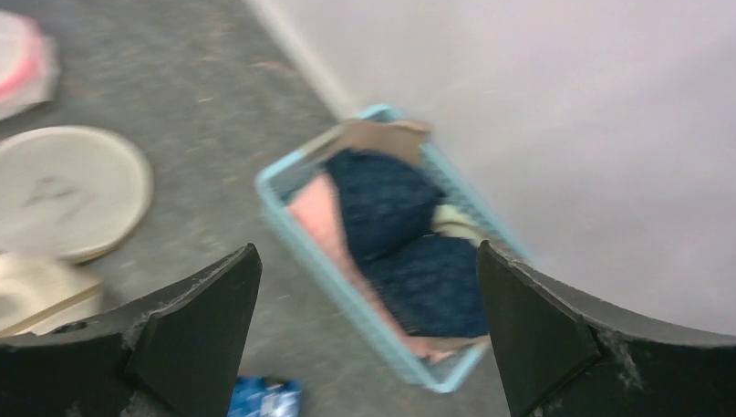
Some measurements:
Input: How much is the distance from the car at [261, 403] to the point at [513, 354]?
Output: 330 mm
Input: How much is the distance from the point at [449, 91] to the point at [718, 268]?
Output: 300 mm
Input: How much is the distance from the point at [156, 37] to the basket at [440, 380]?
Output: 572 mm
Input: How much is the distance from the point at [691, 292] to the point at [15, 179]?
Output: 679 mm
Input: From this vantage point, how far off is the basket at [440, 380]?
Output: 394 mm
